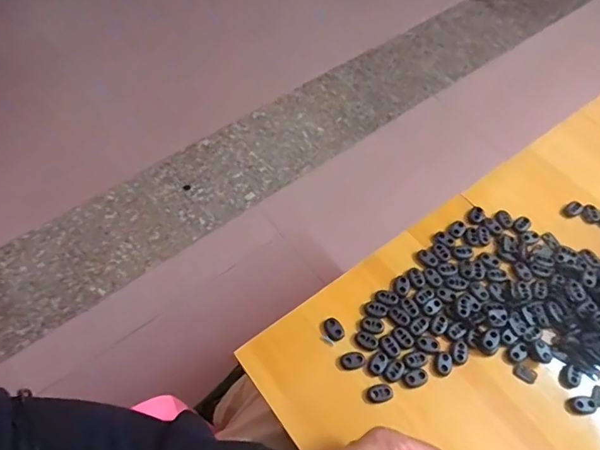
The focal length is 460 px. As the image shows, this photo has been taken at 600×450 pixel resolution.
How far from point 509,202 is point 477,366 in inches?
7.40

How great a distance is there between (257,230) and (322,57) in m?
0.77

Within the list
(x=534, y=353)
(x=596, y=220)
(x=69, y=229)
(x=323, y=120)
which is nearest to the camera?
(x=534, y=353)

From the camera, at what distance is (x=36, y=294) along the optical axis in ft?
3.08

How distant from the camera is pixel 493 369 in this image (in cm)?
41.9

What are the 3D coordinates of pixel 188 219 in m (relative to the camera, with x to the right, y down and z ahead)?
(-0.253, -0.012, 1.038)

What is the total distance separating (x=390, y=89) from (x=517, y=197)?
83.8cm

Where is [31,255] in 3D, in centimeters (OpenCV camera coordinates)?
(-57.8, 6.6, 97.2)

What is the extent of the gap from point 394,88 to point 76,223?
34.53 inches

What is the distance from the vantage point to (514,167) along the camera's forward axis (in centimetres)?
52.9

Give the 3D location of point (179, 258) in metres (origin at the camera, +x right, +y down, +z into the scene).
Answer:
(-0.260, 0.072, 0.982)

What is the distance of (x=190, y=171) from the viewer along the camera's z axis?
1.10 meters

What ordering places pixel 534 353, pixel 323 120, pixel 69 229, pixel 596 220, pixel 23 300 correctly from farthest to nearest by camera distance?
pixel 323 120
pixel 69 229
pixel 23 300
pixel 596 220
pixel 534 353

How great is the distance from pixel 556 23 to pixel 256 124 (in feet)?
3.30

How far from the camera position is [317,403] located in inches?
15.87

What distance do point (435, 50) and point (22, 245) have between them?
3.990ft

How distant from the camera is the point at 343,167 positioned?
1117 millimetres

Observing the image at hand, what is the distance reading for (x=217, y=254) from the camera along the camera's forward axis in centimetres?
100.3

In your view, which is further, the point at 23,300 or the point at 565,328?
the point at 23,300

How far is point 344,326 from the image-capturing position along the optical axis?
0.43 metres

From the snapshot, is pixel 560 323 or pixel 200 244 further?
pixel 200 244

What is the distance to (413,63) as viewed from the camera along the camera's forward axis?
1.33 meters

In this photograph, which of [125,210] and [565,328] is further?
[125,210]
